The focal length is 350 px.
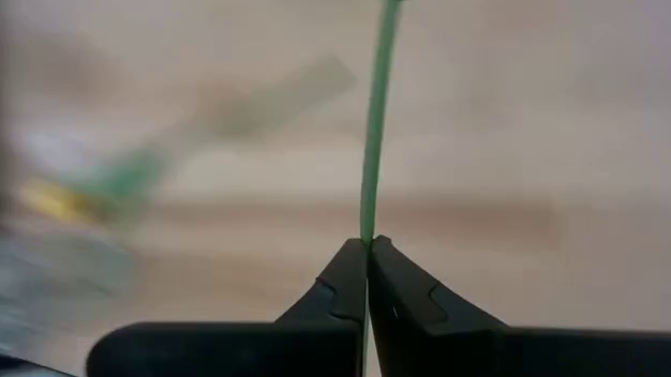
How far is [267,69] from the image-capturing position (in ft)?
0.805

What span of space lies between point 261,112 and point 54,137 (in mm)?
254

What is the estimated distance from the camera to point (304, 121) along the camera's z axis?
23.5 centimetres

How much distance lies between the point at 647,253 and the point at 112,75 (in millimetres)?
406

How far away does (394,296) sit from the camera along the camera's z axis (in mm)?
71

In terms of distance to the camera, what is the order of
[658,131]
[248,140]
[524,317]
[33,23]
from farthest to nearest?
[33,23]
[248,140]
[524,317]
[658,131]

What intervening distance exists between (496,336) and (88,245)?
0.394 meters

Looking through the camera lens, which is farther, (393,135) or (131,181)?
(131,181)

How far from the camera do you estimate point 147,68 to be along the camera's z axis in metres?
0.293

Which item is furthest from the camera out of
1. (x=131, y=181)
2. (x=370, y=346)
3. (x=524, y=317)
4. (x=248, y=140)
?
(x=131, y=181)

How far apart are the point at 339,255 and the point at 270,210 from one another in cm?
16.8

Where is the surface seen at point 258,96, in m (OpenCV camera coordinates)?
(-0.055, -0.066, 0.249)

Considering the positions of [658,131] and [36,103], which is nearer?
[658,131]

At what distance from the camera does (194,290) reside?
0.281 meters

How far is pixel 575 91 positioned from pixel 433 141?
0.074 meters

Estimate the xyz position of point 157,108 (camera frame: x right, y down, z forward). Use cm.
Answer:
(-15.1, -6.7, 29.0)

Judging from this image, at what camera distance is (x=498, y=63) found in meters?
0.186

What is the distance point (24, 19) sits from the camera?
361 mm

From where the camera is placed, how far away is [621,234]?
168 millimetres

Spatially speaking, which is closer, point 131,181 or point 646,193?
point 646,193

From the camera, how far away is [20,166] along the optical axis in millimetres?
375

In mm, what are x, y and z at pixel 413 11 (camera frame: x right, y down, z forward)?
(46, -105, 203)

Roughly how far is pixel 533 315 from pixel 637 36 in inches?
5.81
